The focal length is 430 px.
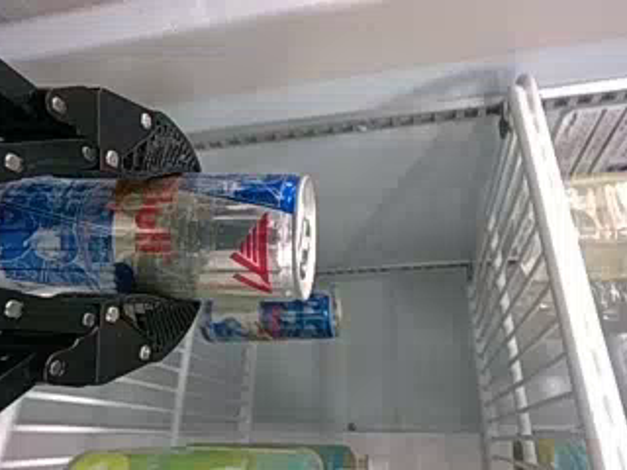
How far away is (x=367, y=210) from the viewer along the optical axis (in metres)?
0.409

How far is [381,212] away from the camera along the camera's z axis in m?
0.411

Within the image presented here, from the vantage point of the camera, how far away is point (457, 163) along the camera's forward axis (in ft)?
1.090

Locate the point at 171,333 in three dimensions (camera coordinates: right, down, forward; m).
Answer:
(-0.050, 0.035, 0.153)

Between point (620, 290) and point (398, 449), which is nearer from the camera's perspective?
point (620, 290)

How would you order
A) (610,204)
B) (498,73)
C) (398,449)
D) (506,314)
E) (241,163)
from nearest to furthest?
(610,204) → (498,73) → (506,314) → (241,163) → (398,449)

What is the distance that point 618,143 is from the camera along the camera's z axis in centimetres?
30.4

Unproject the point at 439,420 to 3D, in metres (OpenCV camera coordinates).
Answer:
(0.146, 0.214, 0.483)

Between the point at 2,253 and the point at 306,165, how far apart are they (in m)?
0.226

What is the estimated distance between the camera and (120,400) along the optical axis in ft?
1.047

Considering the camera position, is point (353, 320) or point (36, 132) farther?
point (353, 320)

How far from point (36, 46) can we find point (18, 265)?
0.181 metres

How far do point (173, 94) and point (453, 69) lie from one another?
0.587 feet

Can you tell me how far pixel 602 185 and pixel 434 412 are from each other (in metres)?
0.352

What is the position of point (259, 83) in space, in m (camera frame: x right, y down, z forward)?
(-0.034, -0.096, 0.270)

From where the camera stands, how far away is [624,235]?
0.216m

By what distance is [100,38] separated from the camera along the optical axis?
253 mm

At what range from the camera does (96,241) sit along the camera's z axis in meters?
0.150

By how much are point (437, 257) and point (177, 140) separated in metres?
0.400

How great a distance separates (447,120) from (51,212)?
238 mm

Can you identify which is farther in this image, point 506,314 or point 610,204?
point 506,314

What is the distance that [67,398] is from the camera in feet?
0.834

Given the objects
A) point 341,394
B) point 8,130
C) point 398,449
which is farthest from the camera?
point 341,394
